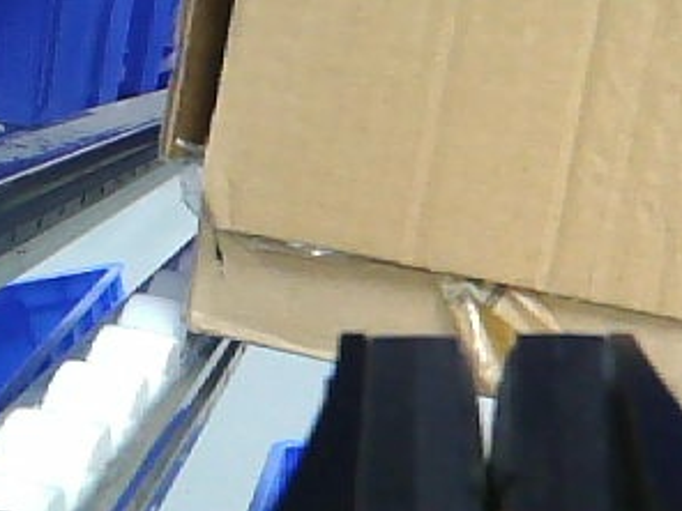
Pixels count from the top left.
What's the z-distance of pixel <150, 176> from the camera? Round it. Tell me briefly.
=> 65 cm.
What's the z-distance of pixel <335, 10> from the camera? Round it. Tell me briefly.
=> 33 cm.
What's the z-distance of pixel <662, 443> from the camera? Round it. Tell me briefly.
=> 9 cm.
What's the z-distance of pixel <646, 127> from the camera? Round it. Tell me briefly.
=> 32 cm.
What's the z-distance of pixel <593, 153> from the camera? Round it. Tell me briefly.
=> 33 cm.
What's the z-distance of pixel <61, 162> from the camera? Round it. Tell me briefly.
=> 48 cm.
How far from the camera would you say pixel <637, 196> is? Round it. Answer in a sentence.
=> Its depth is about 33 cm.
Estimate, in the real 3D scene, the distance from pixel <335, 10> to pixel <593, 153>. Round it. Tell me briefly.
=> Approximately 9 cm.
